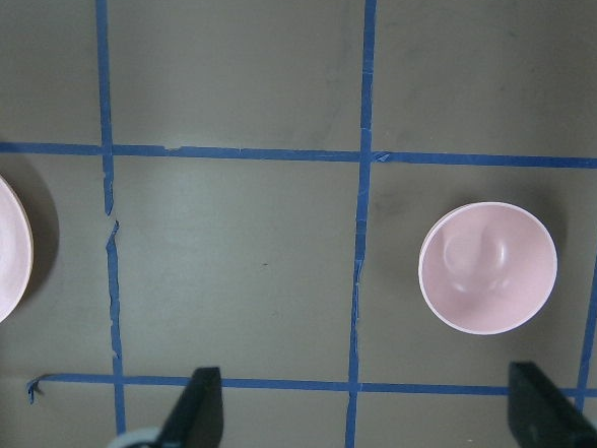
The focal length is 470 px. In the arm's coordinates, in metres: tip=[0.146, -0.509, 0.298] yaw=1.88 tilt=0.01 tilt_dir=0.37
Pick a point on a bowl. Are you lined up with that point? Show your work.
Bowl: pixel (488, 255)
Where the gripper would land: (341, 229)
Offset right in the picture ≈ 0.142 m
Offset up in the picture ≈ -0.029 m
Picture right, in the arm's axes = (cos(yaw), sin(yaw)) = (cos(1.88), sin(1.88)) = (-0.304, 0.953)
Picture up, in the arm's axes = (-sin(yaw), cos(yaw)) = (-0.953, -0.304)
Move = offset right × picture right + offset up × picture up = 0.142 × (-0.304, 0.953) + (-0.029) × (-0.953, -0.304) = (-0.016, 0.144) m
Goal = tip + move = (0.146, -0.509) + (-0.016, 0.144) = (0.130, -0.365) m
Distance to move = √((-0.016)² + 0.144²) = 0.145 m
Lined up (within 0.02 m)? 0.145 ≥ 0.02, so no
